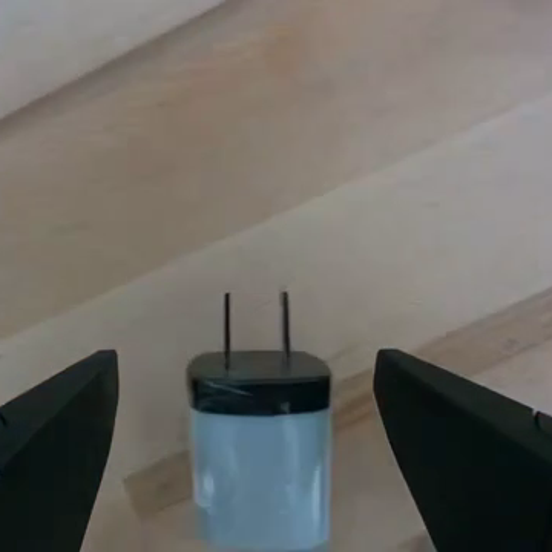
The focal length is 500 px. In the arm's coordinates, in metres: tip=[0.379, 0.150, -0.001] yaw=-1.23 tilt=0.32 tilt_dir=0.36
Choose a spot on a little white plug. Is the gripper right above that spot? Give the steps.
Little white plug: at (258, 445)
Spot straight below the gripper: (251, 367)
Error right in the image ~ 0.000 m
Error up in the image ~ -0.009 m
Image right, in the arm's axes = (cos(yaw), sin(yaw)) = (cos(-1.23), sin(-1.23)) = (0.334, -0.942)
Image up, in the arm's axes = (-sin(yaw), cos(yaw)) = (0.942, 0.334)
Move = error right * image right + error up * image up = 0.000 * (0.334, -0.942) + (-0.009) * (0.942, 0.334) = (-0.008, -0.003) m
Target = tip + move = (0.379, 0.150) + (-0.008, -0.003) = (0.371, 0.147) m
Length of the move = sqrt((-0.008)**2 + (-0.003)**2) = 0.009 m
Lined up (within 0.02 m)? 0.009 < 0.02, so yes
